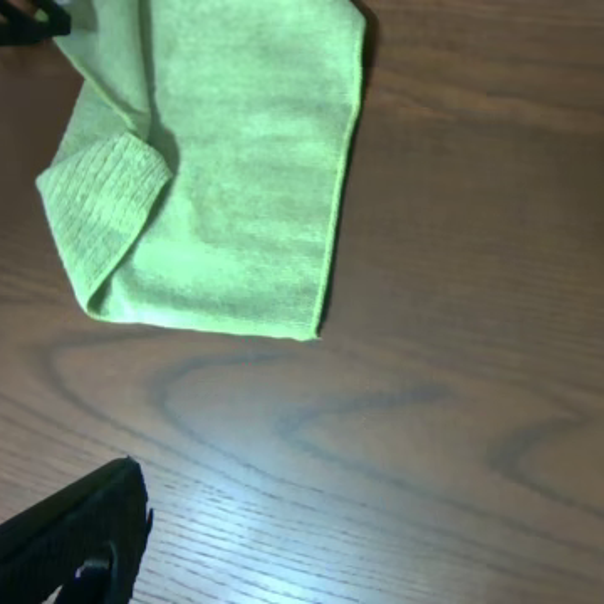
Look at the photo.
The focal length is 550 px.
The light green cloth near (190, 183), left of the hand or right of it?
left
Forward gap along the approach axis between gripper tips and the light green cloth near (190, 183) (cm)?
32.1 cm
